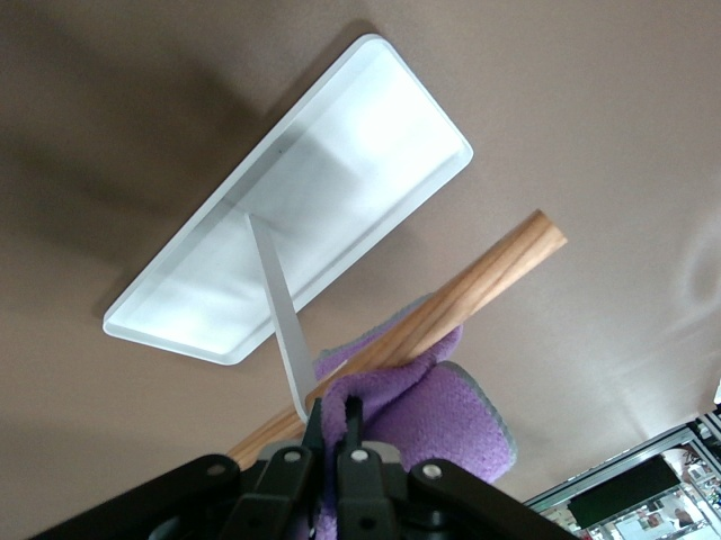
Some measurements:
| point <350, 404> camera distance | 15 cm |
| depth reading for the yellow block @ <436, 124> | Can't see any yellow block |
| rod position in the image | <479, 286> |
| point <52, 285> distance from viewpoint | 25 cm |
